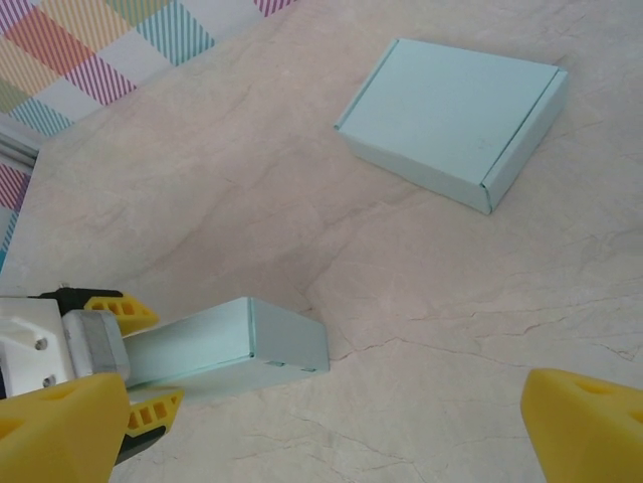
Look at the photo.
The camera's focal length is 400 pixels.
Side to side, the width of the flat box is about 0.15 m.
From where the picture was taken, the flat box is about 0.30 m away.
